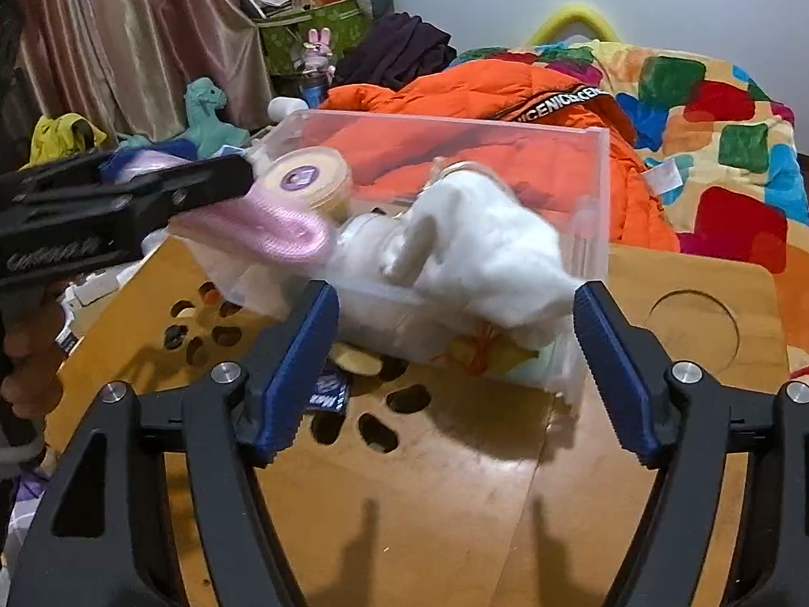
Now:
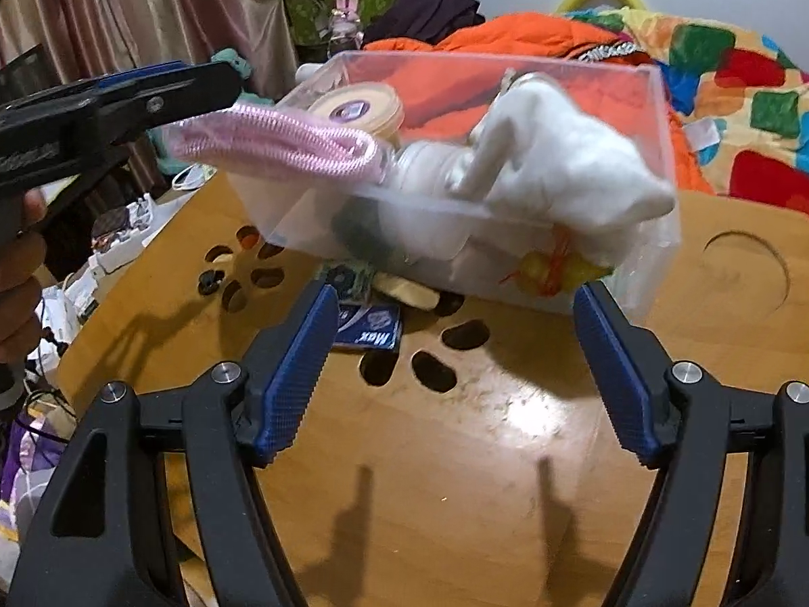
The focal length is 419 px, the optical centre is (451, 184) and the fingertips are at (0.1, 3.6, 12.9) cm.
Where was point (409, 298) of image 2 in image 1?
[353, 366]
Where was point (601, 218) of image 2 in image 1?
[515, 317]
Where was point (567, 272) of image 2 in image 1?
[492, 354]
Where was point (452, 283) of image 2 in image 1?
[396, 349]
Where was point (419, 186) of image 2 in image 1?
[359, 264]
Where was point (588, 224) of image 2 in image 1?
[503, 321]
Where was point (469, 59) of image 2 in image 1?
[418, 120]
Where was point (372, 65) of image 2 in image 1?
[326, 123]
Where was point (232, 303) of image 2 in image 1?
[195, 358]
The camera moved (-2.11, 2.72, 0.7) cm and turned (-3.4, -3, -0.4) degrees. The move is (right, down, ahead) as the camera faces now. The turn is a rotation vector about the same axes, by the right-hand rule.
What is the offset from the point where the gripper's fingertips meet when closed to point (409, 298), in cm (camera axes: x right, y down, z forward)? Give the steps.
In image 1: (353, 366)
Lens distortion: too large to triangulate
Depth ≈ 20.9 cm
Right of the camera ≈ -2.2 cm
Down from the camera ≈ 5.9 cm
Offset = (right, down, depth) - fingertips = (-2.2, 5.9, 20.9) - (0.1, 3.6, 12.9) = (-2.3, 2.3, 8.0) cm
Between the fingers? no
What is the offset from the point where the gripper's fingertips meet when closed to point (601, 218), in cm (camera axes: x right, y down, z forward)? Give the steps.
In image 1: (515, 317)
Lens distortion: small
Without the rotation = (515, 317) rotated by (3.4, 3, 0.4) degrees = (536, 292)
Shift in y = 292 - 218 = 74 px
Pixels from centre = 292 - 184 = 108 px
Depth = (focal length · move down - pixels from centre · move ahead) / shift = (419 · 2.72 - 108 · 0.7) / 74 = (1139.68 - 75.6) / 74 = 1064.08 / 74 = 14.4 cm
Right of the camera ≈ 5.4 cm
Down from the camera ≈ 1.2 cm
Offset = (right, down, depth) - fingertips = (5.4, 1.2, 14.4) - (0.1, 3.6, 12.9) = (5.3, -2.4, 1.5) cm
Between the fingers? no
